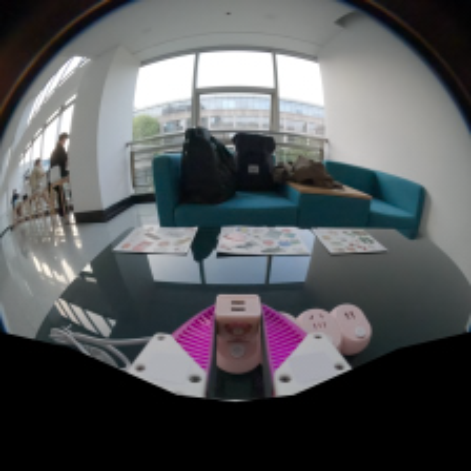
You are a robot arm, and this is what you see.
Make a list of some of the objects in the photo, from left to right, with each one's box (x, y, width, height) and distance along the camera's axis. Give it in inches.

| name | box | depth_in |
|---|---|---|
| sticker sheet | [114, 225, 84, 29] | 18.3 |
| teal sofa | [153, 153, 268, 85] | 34.4 |
| black backpack | [181, 126, 55, 78] | 32.1 |
| sticker sheet | [217, 227, 92, 27] | 17.9 |
| black backpack | [231, 132, 44, 59] | 46.0 |
| brown bag | [273, 156, 70, 33] | 35.0 |
| sticker sheet | [311, 229, 76, 25] | 17.7 |

